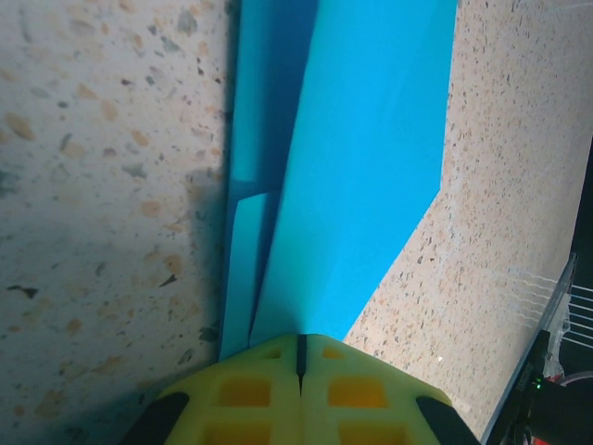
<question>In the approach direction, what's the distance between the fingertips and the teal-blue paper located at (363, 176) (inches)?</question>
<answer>1.0 in</answer>
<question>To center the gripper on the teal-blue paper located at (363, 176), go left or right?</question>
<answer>right</answer>
